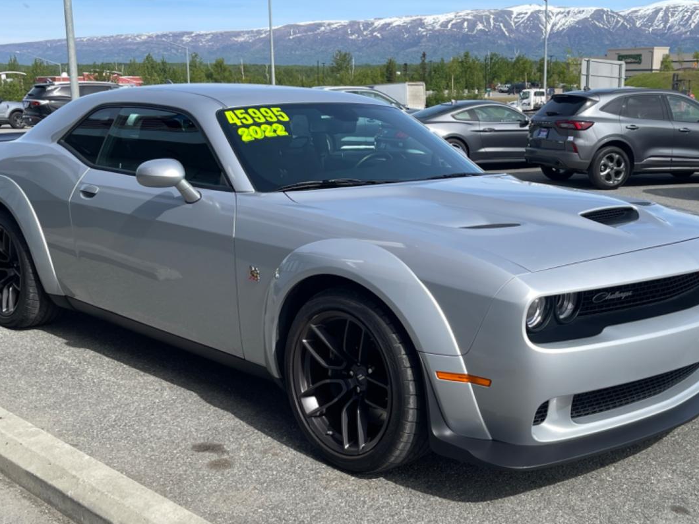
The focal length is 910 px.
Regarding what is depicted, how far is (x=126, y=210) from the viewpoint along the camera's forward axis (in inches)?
180

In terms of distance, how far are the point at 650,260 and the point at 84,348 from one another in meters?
3.39

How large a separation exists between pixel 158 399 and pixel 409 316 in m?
1.78

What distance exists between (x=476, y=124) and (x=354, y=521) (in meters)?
14.0

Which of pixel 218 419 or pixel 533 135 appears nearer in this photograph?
pixel 218 419

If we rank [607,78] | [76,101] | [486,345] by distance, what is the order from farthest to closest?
[607,78] → [76,101] → [486,345]

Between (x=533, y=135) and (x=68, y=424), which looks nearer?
(x=68, y=424)

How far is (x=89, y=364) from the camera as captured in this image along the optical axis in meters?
5.05

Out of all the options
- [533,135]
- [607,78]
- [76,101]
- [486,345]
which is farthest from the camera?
[607,78]

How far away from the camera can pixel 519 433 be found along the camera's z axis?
3126 millimetres

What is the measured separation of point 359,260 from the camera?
11.3 ft

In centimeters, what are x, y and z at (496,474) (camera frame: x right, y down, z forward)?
(59, 86, 364)

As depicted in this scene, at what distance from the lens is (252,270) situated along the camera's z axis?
3.89 metres

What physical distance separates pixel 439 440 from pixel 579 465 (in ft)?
2.50

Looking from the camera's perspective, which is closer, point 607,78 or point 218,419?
point 218,419

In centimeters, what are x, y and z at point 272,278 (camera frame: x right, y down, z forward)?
(-32, 7, 379)

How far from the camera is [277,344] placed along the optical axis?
384cm

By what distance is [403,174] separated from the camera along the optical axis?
454 cm

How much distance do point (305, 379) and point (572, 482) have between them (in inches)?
44.8

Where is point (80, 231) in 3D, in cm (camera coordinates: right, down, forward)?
(-144, -16, 492)

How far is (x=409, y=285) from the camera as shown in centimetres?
326

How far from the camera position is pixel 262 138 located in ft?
14.3

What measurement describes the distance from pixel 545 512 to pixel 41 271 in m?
3.29
